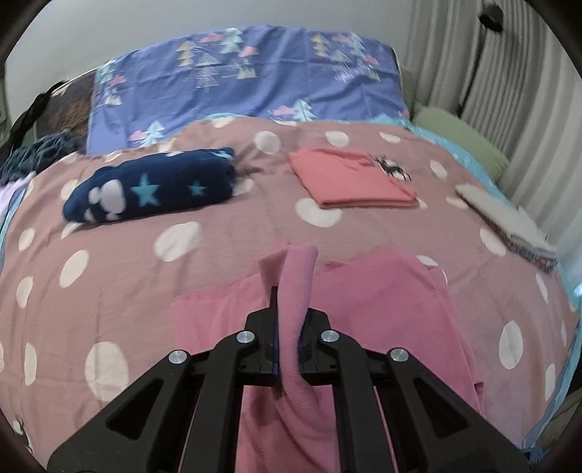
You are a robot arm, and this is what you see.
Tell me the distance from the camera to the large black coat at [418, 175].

Not in the image.

Point to the spotted bedspread.

[218, 233]

What depth does the camera see the pillow at [247, 80] at?

74.8 cm.

The garment at [295, 291] and the surface at [357, 333]: which of them is farther from the lens?

The surface at [357, 333].

